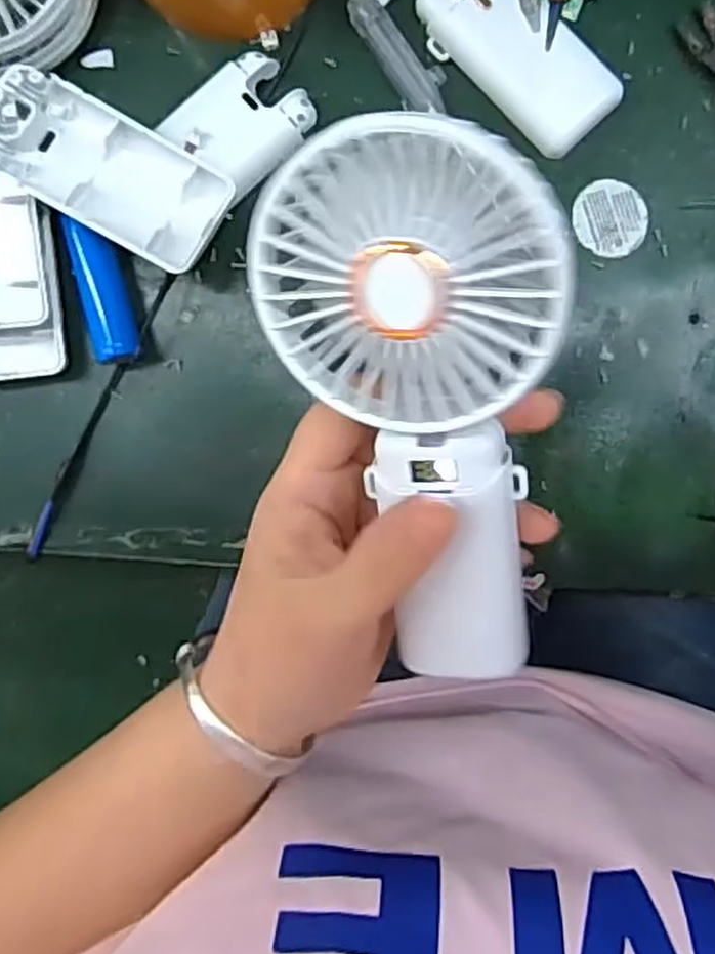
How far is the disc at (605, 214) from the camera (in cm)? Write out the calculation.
Endpoints: (609, 178), (609, 260)
True span: about 3.6 cm
Span in the image = 260 - 178 = 82 px
Focal length: about 800 px
Distance = focal length * true span / span in the image = 800 * 3.6 / 82 = 35.1 cm
